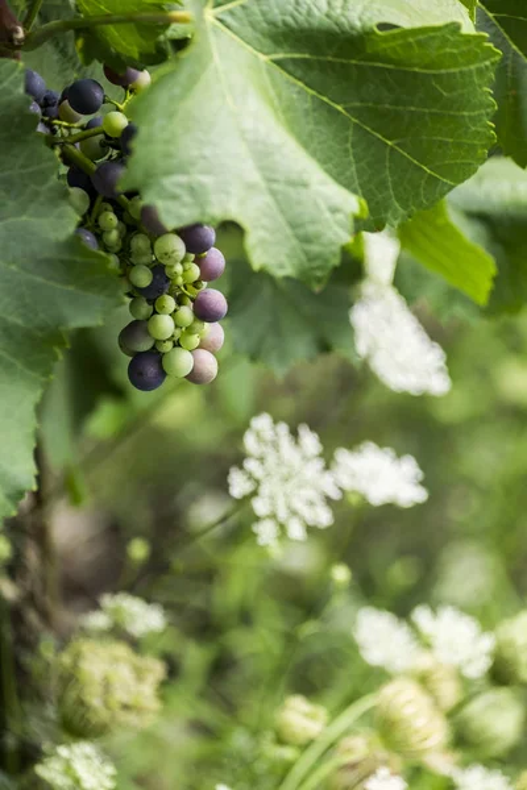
<question>wondering how long the grape bunch stalk is</question>
<answer>122 mm.</answer>
<question>What's the green seed pod near (106, 687)'s width?</question>
<answer>45 mm.</answer>
<question>What is the longest measurement of the white wildflower near (394, 329)?</question>
<answer>96 mm.</answer>
<question>Report the point-to-point distance between the grape bunch stalk near (136, 235) and the green seed pod near (106, 687).</question>
<answer>242 mm.</answer>
